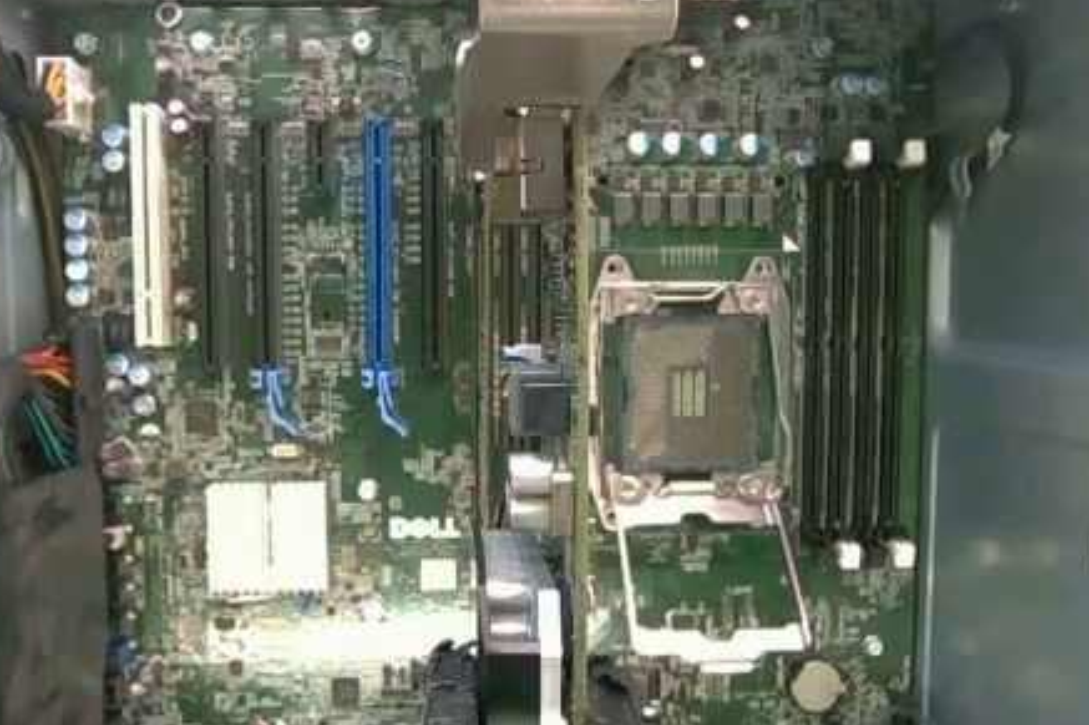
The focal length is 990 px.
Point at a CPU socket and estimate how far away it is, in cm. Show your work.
Position in the image: (689, 352)
Edge pixels: (690, 282), (690, 514)
Apparent size = 514 − 282 = 232 px
Real size ≈ 8.6 cm
Depth = focal length × real size ÷ apparent size = 990 × 8.6 ÷ 232 = 36.7 cm
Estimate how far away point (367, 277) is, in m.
0.361
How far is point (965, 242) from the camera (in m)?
0.350
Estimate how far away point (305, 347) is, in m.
0.365
